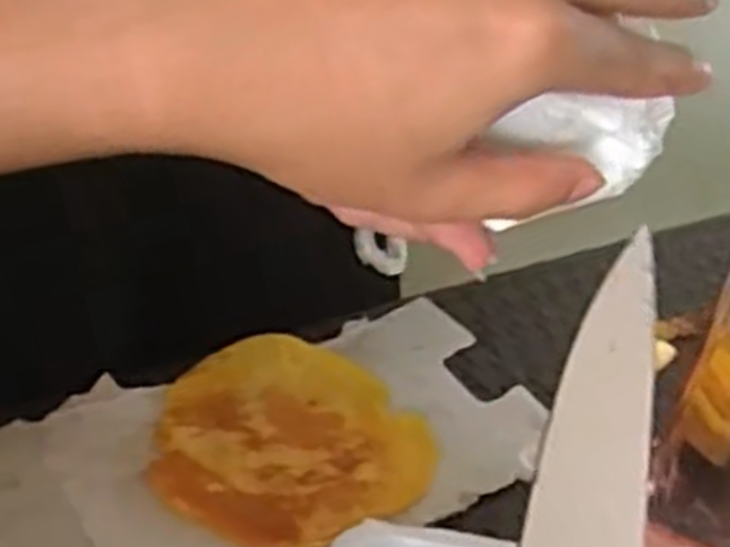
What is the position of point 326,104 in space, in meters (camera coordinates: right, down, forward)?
(-0.010, -0.041, 0.278)

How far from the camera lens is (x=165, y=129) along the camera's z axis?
28.1cm

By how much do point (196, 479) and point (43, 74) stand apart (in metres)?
0.257

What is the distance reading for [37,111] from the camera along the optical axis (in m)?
0.283

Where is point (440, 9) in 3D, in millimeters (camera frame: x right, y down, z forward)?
(18, -64, 277)

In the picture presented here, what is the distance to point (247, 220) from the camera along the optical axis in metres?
0.569

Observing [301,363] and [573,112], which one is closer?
[573,112]

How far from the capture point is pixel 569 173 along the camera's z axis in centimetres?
32.5

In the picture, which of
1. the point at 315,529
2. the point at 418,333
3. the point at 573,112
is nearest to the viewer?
the point at 573,112

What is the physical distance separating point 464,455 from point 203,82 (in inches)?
12.02

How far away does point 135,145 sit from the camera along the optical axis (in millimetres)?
287

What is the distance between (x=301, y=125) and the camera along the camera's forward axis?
28.0 cm

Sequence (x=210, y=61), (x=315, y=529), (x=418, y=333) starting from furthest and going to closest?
1. (x=418, y=333)
2. (x=315, y=529)
3. (x=210, y=61)

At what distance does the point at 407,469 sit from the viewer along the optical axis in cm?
51.2

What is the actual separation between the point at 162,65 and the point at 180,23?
11 mm

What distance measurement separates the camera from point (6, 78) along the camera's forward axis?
0.925 feet

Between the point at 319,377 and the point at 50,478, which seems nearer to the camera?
the point at 50,478

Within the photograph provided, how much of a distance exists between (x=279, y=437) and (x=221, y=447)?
0.094 feet

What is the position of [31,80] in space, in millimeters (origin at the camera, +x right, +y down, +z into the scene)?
(-84, -49, 280)

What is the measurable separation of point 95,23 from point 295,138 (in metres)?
0.056

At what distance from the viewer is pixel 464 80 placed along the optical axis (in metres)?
0.278

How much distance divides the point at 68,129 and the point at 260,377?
0.292 meters
